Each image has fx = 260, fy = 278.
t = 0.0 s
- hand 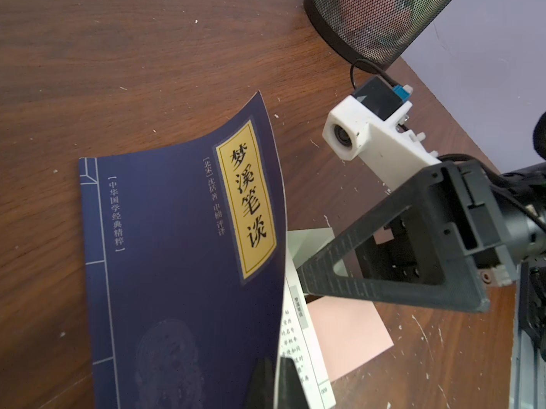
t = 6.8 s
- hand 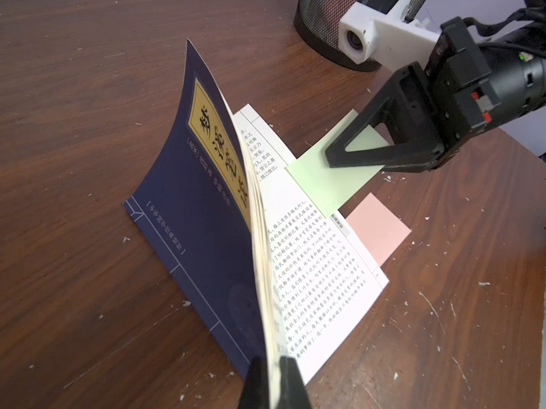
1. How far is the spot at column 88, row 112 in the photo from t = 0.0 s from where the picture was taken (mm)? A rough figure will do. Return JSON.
{"answer_mm": 184}
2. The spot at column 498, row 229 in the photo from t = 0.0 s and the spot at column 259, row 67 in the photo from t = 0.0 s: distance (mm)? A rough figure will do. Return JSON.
{"answer_mm": 263}
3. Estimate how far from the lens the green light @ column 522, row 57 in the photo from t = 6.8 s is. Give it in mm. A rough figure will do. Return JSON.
{"answer_mm": 170}
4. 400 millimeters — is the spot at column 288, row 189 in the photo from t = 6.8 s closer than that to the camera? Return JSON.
{"answer": true}
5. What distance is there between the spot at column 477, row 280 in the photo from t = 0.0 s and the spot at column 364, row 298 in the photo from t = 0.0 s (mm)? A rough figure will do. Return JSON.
{"answer_mm": 51}
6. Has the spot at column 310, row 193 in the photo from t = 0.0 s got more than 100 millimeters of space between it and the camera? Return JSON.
{"answer": true}
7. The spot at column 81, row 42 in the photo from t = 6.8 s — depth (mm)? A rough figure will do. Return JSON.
{"answer_mm": 283}
